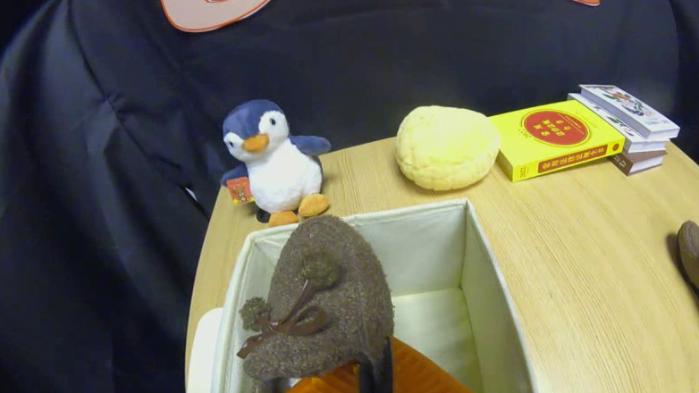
Range to the point at (275, 20)? (Unit: centimeters) Leave out the unit.
48.1
Can you tell how far the point at (162, 52) is from the camera? (Unit: centimeters) Leave out the unit.
49.0
How much further from the camera does the point at (543, 131) appear to be than the point at (254, 268)? (Unit: centimeters) Leave out the unit.
22.7
From this vantage point, how far off is the point at (541, 347)? (Unit: centimeters) Leave out the unit.
22.9
Along the viewing direction, how far away is the point at (366, 40)? (Unit: centimeters) Leave out the unit.
52.5
What's the straight distance from the point at (206, 328) over to the point at (254, 268)? (Unit: centimeters) Leave out the unit.
22.0
Give me the depth of the point at (206, 328). (Unit: centimeters) Leave out the unit.
34.2
